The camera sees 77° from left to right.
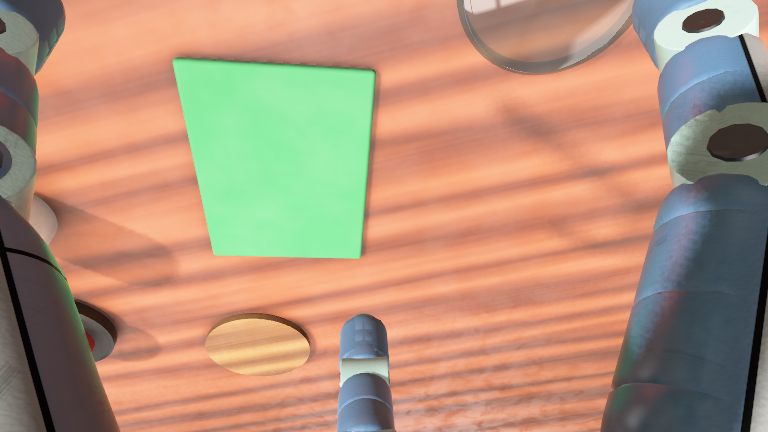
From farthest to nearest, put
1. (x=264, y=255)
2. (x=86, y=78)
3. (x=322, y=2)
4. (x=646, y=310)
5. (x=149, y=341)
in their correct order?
1. (x=149, y=341)
2. (x=264, y=255)
3. (x=86, y=78)
4. (x=322, y=2)
5. (x=646, y=310)

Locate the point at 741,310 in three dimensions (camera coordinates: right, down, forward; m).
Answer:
(0.040, 0.011, 0.054)

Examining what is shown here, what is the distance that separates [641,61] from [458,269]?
0.754 feet

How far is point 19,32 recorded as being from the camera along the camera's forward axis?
8.6 cm

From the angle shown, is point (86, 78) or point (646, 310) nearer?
point (646, 310)

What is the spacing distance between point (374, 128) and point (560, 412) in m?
0.53

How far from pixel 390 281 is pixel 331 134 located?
0.18m

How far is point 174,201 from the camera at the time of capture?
0.39m

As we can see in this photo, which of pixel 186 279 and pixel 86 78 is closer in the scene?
pixel 86 78

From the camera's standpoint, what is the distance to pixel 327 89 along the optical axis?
0.32m

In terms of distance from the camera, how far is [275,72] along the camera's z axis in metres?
0.31

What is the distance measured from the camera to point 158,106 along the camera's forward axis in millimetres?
331

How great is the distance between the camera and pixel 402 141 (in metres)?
0.36

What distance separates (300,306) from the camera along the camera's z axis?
0.49 m

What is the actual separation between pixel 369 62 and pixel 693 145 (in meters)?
0.27

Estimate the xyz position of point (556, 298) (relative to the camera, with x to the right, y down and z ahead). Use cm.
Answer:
(17.8, 8.5, 49.8)

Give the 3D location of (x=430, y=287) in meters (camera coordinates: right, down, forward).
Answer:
(0.046, 0.071, 0.476)

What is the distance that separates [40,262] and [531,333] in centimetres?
53.6

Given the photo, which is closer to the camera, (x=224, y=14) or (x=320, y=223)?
(x=224, y=14)

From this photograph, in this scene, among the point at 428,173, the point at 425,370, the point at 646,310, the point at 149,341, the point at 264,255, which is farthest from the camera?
the point at 425,370

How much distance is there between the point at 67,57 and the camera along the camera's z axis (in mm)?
305

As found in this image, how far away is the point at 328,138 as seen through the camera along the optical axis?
1.138ft

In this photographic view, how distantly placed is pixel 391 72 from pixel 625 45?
15.6cm
